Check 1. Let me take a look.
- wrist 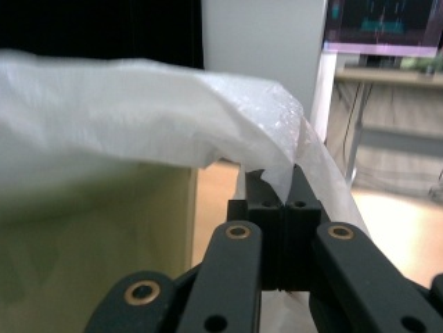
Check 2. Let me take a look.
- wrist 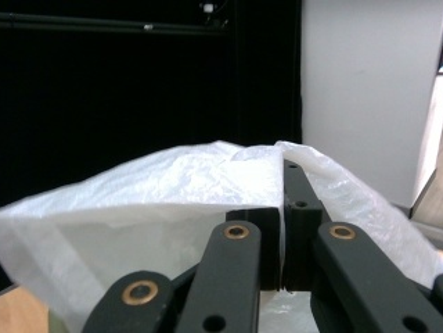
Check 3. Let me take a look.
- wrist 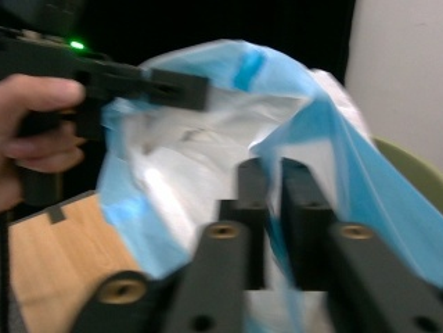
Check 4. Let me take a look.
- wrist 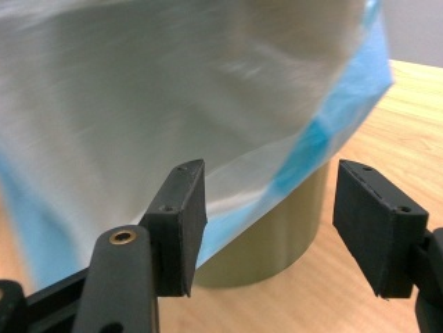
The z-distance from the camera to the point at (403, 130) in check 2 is 156 centimeters.
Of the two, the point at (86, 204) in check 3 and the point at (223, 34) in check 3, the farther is the point at (223, 34) in check 3.
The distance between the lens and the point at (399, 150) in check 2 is 160 centimeters.
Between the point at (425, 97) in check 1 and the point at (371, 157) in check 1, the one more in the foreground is the point at (371, 157) in check 1.
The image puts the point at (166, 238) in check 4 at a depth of 7 centimeters.
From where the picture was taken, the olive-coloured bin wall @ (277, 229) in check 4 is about 19 centimeters away.
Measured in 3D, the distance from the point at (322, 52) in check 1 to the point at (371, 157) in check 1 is 104 centimeters.
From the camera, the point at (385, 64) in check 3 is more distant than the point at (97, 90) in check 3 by 142 centimeters.
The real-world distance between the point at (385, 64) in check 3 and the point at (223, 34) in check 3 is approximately 95 centimeters.
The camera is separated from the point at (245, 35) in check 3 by 144 centimeters.
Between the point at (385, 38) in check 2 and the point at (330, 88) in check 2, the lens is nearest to the point at (385, 38) in check 2.
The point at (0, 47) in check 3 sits 18 centimeters from the camera.
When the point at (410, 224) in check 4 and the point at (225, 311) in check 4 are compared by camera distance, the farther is the point at (225, 311) in check 4.
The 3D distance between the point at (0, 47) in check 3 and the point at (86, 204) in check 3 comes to 38 centimeters.
